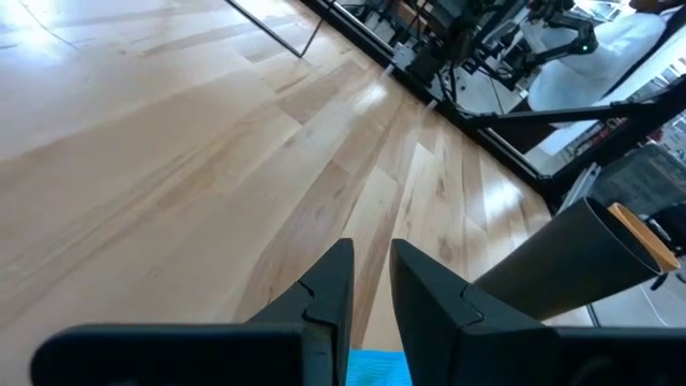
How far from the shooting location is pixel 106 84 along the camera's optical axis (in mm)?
255

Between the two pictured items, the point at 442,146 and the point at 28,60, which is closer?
the point at 28,60

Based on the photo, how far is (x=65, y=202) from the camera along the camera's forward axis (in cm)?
18.5

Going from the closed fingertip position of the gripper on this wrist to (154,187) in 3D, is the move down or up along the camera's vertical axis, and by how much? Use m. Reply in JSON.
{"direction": "up", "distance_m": 0.025}

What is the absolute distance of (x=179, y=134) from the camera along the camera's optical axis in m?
0.26

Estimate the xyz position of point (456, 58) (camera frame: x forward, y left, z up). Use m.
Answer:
(0.650, -0.208, 0.259)

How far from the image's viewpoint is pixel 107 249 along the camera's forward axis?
181 mm

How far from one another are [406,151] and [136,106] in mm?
333

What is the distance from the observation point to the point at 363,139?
0.44 m

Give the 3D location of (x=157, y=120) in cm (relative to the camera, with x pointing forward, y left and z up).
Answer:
(26.1, 14.2, 5.7)

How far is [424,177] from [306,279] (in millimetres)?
407

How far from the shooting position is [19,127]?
0.20 metres

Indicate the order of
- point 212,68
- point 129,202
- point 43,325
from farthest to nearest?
point 212,68, point 129,202, point 43,325

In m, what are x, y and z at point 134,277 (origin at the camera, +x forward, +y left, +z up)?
(0.179, 0.110, -0.042)

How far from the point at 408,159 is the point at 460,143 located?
22.8 cm

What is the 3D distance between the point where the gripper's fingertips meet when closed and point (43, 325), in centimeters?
14.8

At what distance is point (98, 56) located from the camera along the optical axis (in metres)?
0.27

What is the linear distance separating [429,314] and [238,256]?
0.17 meters

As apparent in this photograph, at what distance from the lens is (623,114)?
0.61 m

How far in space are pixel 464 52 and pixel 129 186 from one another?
608 millimetres

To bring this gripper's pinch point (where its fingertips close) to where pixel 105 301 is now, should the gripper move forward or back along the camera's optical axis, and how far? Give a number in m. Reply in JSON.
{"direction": "forward", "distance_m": 0.055}

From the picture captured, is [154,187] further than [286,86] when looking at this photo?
No

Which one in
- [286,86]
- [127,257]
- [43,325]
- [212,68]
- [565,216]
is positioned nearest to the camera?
[43,325]

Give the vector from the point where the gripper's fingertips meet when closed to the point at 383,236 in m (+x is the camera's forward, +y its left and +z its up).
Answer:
(0.215, -0.025, -0.018)

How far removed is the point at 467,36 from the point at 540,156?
12.13 inches

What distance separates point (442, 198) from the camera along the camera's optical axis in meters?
0.45

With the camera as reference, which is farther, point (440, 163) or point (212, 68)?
point (440, 163)
